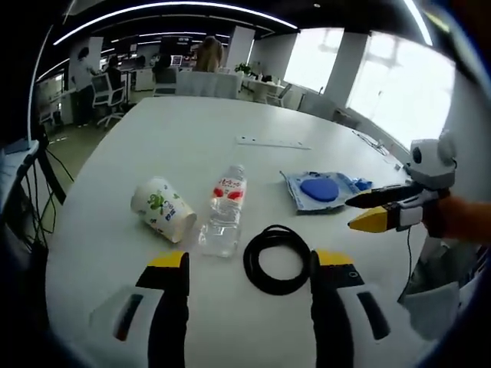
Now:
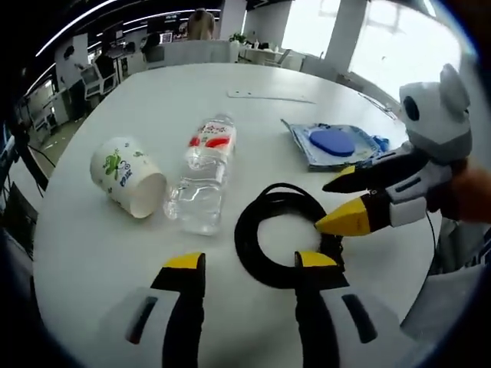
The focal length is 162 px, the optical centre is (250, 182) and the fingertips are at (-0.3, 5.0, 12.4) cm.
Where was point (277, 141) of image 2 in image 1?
[275, 188]
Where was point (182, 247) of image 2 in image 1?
[206, 264]
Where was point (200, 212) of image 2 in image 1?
[222, 242]
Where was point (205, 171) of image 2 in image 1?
[228, 216]
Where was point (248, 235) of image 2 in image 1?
[253, 259]
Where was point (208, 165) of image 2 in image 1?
[230, 212]
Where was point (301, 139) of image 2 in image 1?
[294, 188]
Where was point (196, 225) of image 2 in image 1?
[216, 250]
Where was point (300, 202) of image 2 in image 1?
[290, 238]
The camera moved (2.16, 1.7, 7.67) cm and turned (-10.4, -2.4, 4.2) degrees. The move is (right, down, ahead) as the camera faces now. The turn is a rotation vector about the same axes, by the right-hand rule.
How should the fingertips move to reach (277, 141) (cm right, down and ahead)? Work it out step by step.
Match in image 1: (275, 188)
Lens distortion: too large to triangulate
Depth ≈ 26.8 cm
Right of the camera ≈ 4.7 cm
Down from the camera ≈ -7.0 cm
From the fingertips = (right, down, depth) - fingertips = (4.7, -7.0, 26.8) - (-0.3, 5.0, 12.4) = (5.0, -12.0, 14.4) cm
Between the fingers? no
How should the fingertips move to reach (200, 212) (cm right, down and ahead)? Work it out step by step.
Match in image 1: (222, 242)
Lens distortion: small
Corrected for the turn = (222, 242) rotated by (10.4, 2.4, -4.2) degrees = (233, 212)
Disparity in x = 233 - 200 = 33 px
Pixels from centre = 233 - 250 = -17 px
Depth = (focal length × move right - pixels from centre × move ahead) / disparity = (162 × 2.16 - (-17) × 7.67) / 33 = (349.92 - (-130.39)) / 33 = 480.31 / 33 = 14.6 cm
Right of the camera ≈ -4.6 cm
Down from the camera ≈ 2.8 cm
From the fingertips = (right, down, depth) - fingertips = (-4.6, 2.8, 14.6) - (-0.3, 5.0, 12.4) = (-4.3, -2.2, 2.2) cm
Between the fingers? no
